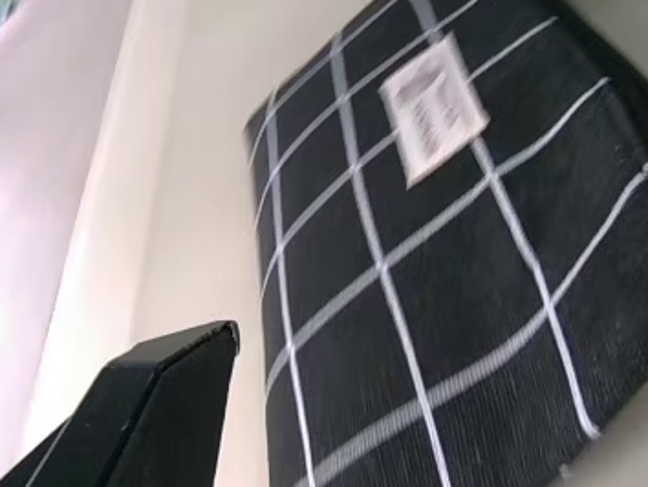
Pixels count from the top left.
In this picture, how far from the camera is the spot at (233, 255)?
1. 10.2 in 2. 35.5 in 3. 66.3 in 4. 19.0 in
1
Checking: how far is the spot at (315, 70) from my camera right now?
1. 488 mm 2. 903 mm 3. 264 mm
3
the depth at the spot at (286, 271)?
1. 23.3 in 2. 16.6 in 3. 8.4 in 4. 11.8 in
3
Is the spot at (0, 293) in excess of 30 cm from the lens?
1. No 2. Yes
2
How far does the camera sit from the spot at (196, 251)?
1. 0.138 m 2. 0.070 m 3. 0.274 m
3
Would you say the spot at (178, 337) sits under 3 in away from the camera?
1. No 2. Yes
1
